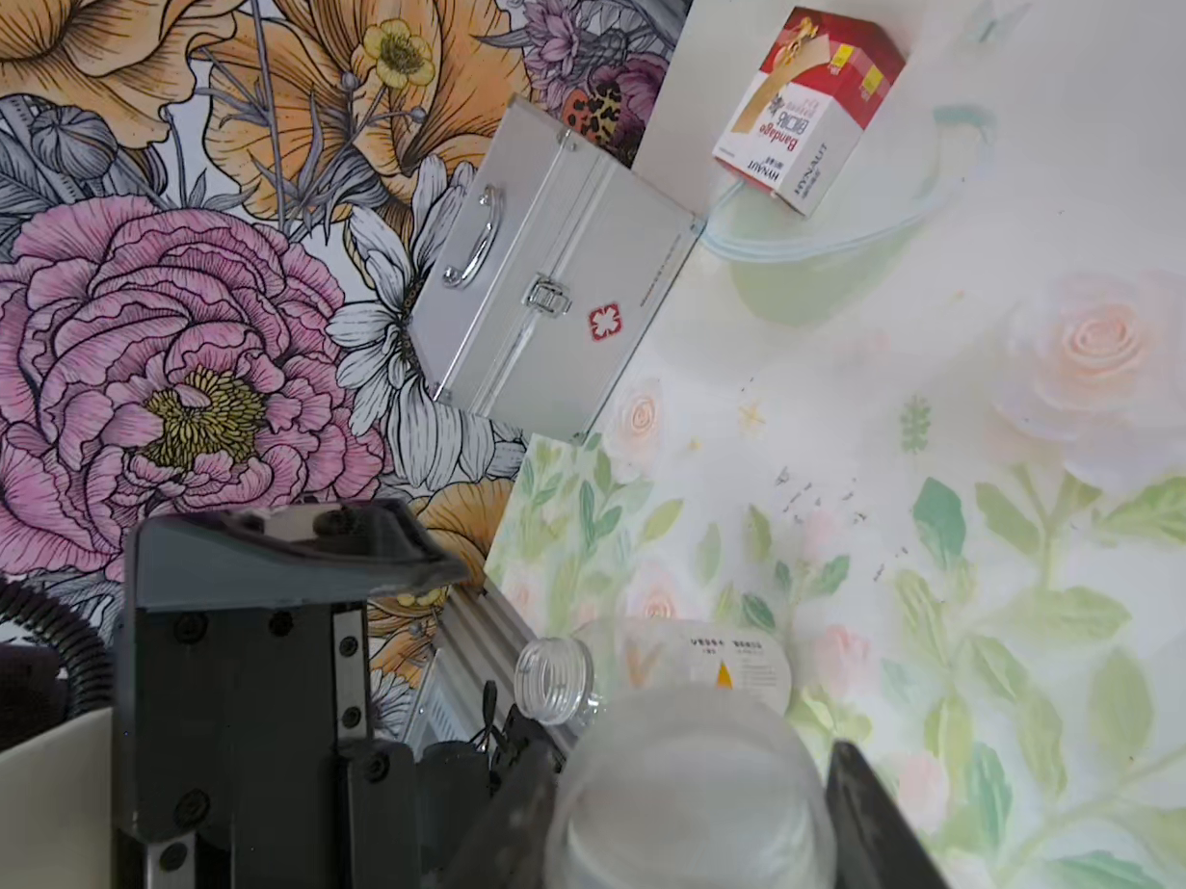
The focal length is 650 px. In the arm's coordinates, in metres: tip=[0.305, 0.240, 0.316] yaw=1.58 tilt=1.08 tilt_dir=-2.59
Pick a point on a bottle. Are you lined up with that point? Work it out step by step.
Bottle: at (587, 660)
Spot straight below the gripper: (1155, 719)
Gap right in the picture ≈ -0.213 m
Gap up in the picture ≈ 0.022 m
Picture right, in the arm's axes = (cos(yaw), sin(yaw)) = (cos(1.58), sin(1.58)) = (-0.009, 1.000)
Picture up, in the arm's axes = (-sin(yaw), cos(yaw)) = (-1.000, -0.009)
Move = gap right · picture right + gap up · picture up = -0.213 · (-0.009, 1.000) + 0.022 · (-1.000, -0.009) = (-0.020, -0.213) m
New position = tip + move = (0.305, 0.240) + (-0.020, -0.213) = (0.285, 0.027) m
Length of the move = √((-0.020)² + (-0.213)²) = 0.214 m
Lined up (within 0.02 m)? 0.214 ≥ 0.02, so no
